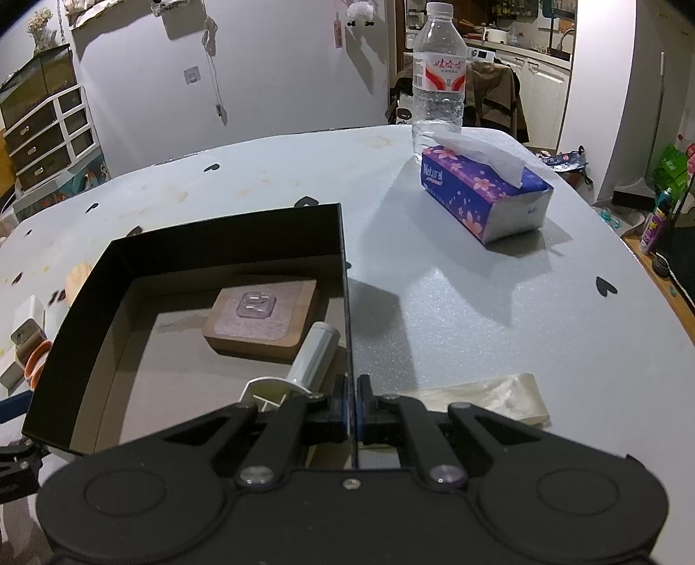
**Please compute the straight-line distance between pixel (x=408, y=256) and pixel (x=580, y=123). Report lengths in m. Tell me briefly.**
Measured point to point, pixel (x=408, y=256) and pixel (x=580, y=123) are 1.679 metres apart.

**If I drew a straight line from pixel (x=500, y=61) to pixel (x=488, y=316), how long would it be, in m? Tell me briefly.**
As the crow flies, pixel (x=500, y=61) to pixel (x=488, y=316) is 2.464 metres.

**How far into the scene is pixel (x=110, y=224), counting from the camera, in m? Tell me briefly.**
The range from the camera to pixel (x=110, y=224) is 0.376 metres.

